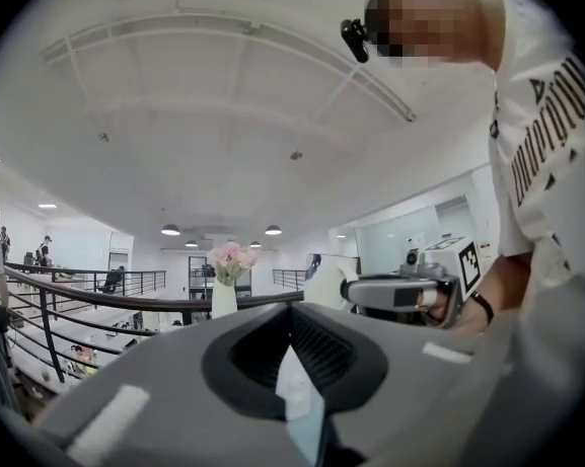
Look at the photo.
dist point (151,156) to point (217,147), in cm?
Approx. 159.3 centimetres.
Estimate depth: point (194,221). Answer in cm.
Approx. 564.4 centimetres.
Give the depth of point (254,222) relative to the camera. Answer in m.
Approx. 6.484 metres.
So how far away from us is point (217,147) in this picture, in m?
Approx. 2.661 metres.
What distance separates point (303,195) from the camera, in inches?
Approx. 195.3 inches.
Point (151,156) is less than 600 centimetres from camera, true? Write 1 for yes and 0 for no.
1
